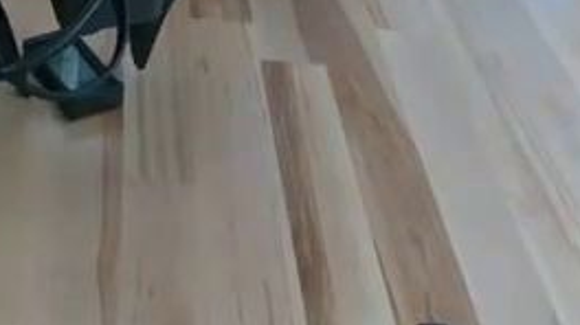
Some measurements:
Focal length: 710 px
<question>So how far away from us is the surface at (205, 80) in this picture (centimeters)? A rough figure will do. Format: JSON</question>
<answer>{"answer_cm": 45}</answer>
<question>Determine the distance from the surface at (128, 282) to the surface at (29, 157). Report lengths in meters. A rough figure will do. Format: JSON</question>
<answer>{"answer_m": 0.10}</answer>
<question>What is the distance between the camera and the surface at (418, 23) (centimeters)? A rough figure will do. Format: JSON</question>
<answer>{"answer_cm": 55}</answer>
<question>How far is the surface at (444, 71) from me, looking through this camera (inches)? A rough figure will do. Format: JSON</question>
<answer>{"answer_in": 20}</answer>
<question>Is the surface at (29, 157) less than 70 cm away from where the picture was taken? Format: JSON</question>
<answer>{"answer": true}</answer>
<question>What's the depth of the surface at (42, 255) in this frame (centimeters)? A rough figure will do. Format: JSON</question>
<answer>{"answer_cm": 32}</answer>
